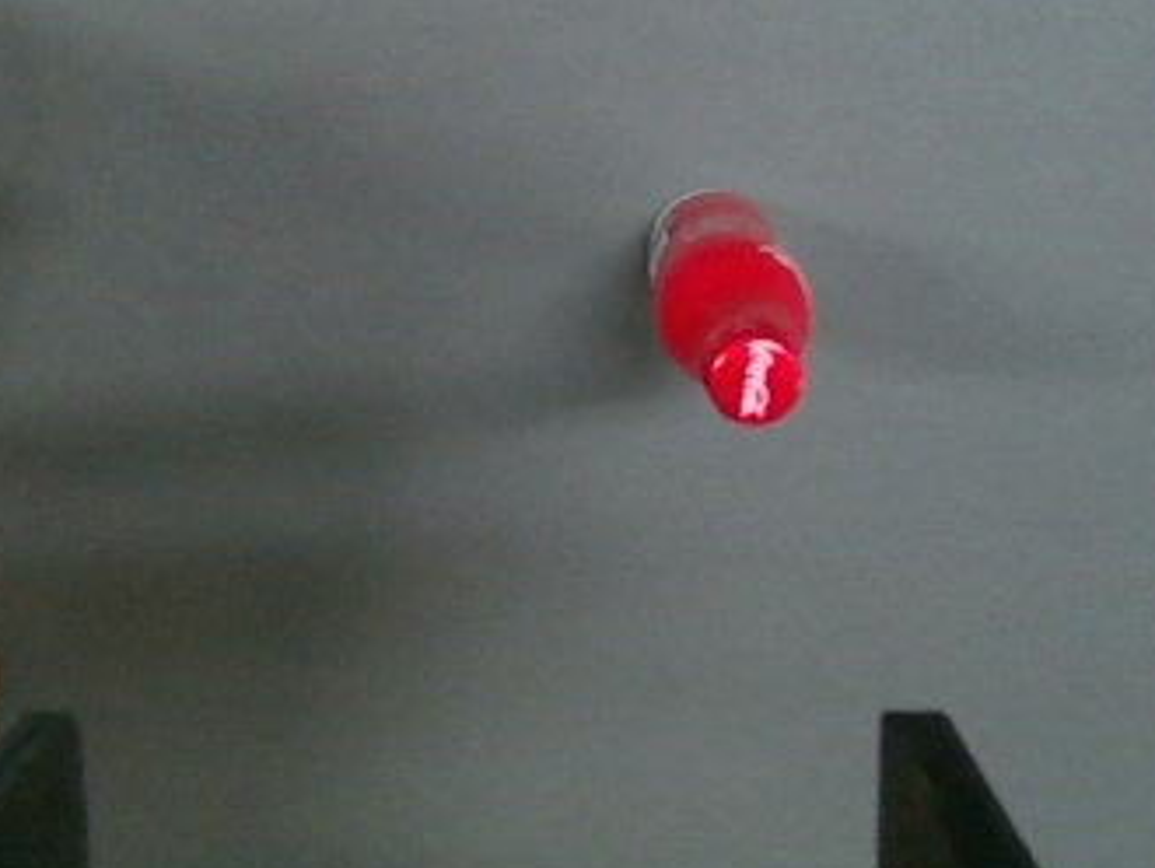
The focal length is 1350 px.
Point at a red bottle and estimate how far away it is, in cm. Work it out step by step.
Position in the image: (733, 309)
Opposite edges: (660, 319), (809, 298)
Apparent span = √((809 − 660)² + (319 − 298)²) = 150 px
Actual span ≈ 4.9 cm
Depth = focal length × actual span / apparent span = 1350 × 4.9 / 150 = 44.1 cm
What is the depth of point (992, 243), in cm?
56.3
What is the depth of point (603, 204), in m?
0.56
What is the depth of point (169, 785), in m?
0.63
